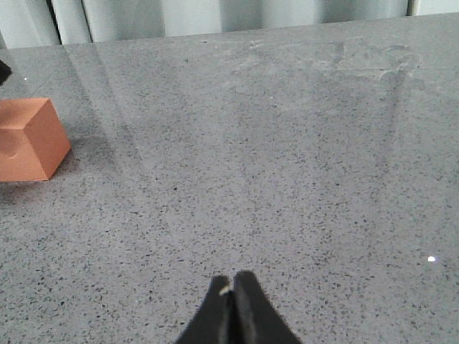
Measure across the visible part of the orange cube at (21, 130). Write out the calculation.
True span ≈ 8.1 cm
Endpoints: (20, 99), (24, 180)
Span in the image = √((24 − 20)² + (180 − 99)²) = 81 px
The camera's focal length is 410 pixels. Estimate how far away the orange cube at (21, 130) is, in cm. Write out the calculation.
Distance from the camera = focal length × true span / span in the image = 410 × 8.1 / 81 = 41.0 cm
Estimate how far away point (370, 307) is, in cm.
27.2
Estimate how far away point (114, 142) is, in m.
0.46
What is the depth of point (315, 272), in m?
0.30
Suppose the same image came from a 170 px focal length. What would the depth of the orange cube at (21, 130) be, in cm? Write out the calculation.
Distance from the camera = focal length × true span / span in the image = 170 × 8.1 / 81 = 17.0 cm
